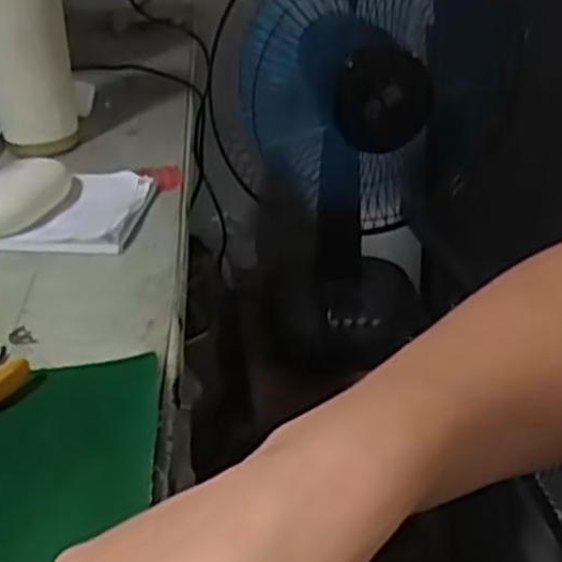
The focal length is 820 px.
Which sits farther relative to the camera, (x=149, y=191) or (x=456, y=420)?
(x=149, y=191)

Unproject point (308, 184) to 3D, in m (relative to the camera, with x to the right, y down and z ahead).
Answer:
(0.034, -0.117, 0.998)

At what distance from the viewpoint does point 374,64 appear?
848 millimetres

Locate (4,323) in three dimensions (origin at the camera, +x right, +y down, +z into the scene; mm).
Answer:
(-167, 26, 491)

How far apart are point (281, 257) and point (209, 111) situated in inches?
12.85

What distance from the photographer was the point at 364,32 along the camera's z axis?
838 mm

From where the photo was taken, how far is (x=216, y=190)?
131.0cm

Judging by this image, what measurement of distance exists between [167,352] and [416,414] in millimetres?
231

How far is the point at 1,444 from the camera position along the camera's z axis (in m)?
0.394

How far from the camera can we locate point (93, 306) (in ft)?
1.679

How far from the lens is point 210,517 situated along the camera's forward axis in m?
0.226

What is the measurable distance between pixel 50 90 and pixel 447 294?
2.115 ft

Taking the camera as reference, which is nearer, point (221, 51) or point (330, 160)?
point (221, 51)

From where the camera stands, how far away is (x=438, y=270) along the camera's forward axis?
1.106m

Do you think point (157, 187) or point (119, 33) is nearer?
point (157, 187)

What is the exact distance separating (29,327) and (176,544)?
0.974ft

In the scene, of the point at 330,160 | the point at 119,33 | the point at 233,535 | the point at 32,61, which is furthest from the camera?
the point at 119,33

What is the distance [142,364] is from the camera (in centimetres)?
44.6

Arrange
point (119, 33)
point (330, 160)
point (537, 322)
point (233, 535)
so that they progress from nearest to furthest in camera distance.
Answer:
point (233, 535) < point (537, 322) < point (330, 160) < point (119, 33)

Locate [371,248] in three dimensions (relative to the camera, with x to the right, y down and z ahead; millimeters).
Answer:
(128, -45, 1153)

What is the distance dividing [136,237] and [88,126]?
0.866ft

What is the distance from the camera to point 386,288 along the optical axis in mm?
1117

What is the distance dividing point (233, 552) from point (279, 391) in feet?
2.532
